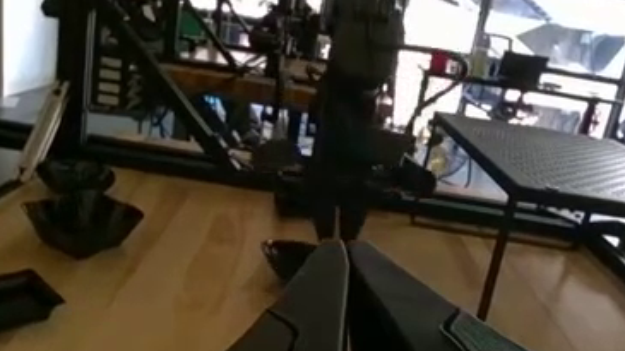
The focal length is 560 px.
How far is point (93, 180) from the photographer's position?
63.1 centimetres

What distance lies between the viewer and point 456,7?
139.21 inches

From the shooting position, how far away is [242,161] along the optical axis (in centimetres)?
77.4

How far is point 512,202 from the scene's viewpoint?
1.324 feet

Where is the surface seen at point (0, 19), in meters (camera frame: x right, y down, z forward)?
(-1.884, -0.943, 3.315)

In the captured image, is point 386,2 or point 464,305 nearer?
point 386,2

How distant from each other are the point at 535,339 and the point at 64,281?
41.1cm

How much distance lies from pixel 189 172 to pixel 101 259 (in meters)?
0.275

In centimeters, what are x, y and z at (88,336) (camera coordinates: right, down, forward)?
(-16.1, 11.6, 39.7)

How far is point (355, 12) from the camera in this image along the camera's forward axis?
0.488 meters

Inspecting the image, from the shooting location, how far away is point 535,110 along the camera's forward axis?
10.778 feet

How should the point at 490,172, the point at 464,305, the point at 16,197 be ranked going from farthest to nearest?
the point at 16,197 > the point at 464,305 > the point at 490,172

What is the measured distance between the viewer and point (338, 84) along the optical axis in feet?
1.626

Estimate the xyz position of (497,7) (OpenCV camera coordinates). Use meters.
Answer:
(1.210, -1.098, 3.640)

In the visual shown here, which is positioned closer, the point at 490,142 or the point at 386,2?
the point at 386,2

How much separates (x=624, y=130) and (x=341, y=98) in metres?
3.818

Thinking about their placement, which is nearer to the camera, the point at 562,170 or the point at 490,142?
the point at 562,170

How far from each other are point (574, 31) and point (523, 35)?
342mm

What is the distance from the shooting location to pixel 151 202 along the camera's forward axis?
66.6 centimetres

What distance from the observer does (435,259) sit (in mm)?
634

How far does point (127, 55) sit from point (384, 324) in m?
0.727

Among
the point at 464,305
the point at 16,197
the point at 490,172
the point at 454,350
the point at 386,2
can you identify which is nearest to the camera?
the point at 454,350

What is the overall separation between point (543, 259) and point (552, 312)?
0.490 feet
